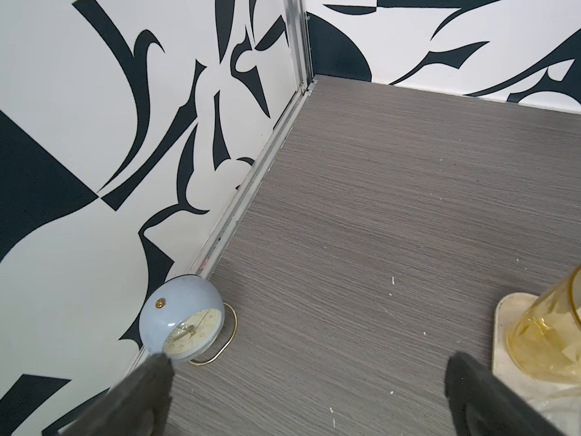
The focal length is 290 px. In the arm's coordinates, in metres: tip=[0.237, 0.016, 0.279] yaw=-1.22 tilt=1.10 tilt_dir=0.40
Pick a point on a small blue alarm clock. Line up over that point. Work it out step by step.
Small blue alarm clock: pixel (183, 320)
Spot straight below the gripper: (326, 413)
Offset right in the image ≈ -0.141 m
Offset up in the image ≈ 0.072 m
Image right, in the arm's axes = (cos(yaw), sin(yaw)) = (cos(-1.22), sin(-1.22)) = (0.344, -0.939)
Image up, in the arm's axes = (-sin(yaw), cos(yaw)) = (0.939, 0.344)
Move = offset right * image right + offset up * image up = -0.141 * (0.344, -0.939) + 0.072 * (0.939, 0.344) = (0.019, 0.157) m
New position = tip + move = (0.237, 0.016) + (0.019, 0.157) = (0.256, 0.173) m
Length of the move = sqrt(0.019^2 + 0.157^2) = 0.158 m
Already lined up (within 0.02 m)? 0.158 >= 0.02, so no
